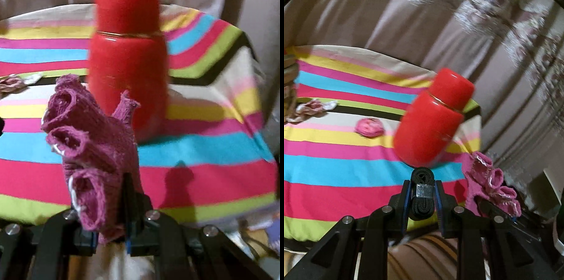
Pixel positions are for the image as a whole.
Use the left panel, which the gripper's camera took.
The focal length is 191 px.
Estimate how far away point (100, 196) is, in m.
0.079
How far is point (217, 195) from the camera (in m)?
0.221
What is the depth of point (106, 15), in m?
0.194
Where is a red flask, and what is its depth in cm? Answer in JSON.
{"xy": [129, 59], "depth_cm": 21.1}
